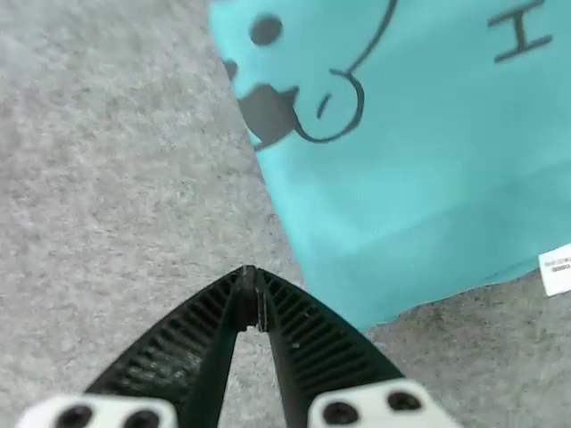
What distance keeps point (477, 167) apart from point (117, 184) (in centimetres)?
16.9

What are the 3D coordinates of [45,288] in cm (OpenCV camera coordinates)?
(-12.6, 3.8, 21.2)

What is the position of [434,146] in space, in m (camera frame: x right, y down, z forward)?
(0.068, -0.032, 0.185)

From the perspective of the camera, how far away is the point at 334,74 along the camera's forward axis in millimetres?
177

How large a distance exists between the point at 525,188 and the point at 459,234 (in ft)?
0.118

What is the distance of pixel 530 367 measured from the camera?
23.2cm

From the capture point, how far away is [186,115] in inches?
7.13

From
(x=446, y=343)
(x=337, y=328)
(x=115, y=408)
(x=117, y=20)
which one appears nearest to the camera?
(x=115, y=408)

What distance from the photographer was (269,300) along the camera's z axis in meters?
0.114

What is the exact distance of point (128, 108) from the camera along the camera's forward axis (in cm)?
17.9

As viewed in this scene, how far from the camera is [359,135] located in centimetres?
18.4

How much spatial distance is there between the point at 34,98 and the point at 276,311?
0.148 metres

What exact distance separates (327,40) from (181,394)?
14.7 centimetres

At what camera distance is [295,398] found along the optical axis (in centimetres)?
8.2

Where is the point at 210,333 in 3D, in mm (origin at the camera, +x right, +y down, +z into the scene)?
(-18, 29, 99)

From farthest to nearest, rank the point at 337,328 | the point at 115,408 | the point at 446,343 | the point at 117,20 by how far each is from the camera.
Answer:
the point at 446,343 → the point at 117,20 → the point at 337,328 → the point at 115,408

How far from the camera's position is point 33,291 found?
0.212 m

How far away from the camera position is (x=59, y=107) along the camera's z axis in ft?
0.584

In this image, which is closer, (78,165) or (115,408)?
(115,408)

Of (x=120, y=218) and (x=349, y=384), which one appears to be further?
(x=120, y=218)

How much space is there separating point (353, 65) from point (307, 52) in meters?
0.021

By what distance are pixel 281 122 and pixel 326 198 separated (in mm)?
42

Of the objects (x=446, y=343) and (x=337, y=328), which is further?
(x=446, y=343)
